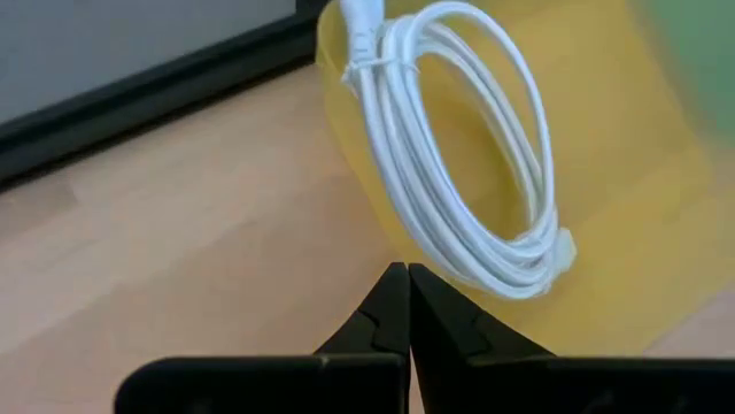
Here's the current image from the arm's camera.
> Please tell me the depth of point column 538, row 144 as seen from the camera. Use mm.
approximately 217 mm
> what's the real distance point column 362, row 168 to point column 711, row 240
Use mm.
approximately 254 mm
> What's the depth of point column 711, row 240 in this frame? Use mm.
approximately 259 mm
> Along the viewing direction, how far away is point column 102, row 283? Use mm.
approximately 171 mm
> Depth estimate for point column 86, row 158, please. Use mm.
approximately 175 mm
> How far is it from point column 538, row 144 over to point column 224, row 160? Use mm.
approximately 175 mm
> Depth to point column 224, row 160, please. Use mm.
approximately 190 mm
